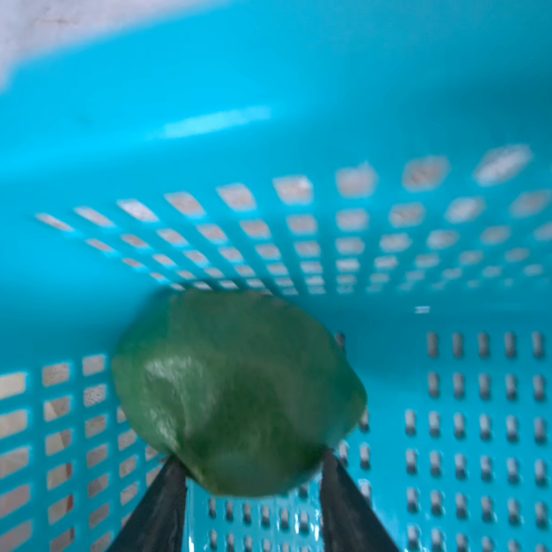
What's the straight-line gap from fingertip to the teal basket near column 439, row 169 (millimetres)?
From the end effector fingertips to the teal basket near column 439, row 169 it is 87 mm.
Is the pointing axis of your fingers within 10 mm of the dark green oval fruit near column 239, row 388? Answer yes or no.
no
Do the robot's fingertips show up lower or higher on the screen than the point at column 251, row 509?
In the photo, the robot's fingertips appear higher than the point at column 251, row 509.
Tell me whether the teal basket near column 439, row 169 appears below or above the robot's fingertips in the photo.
The teal basket near column 439, row 169 appears above the robot's fingertips in the photo.
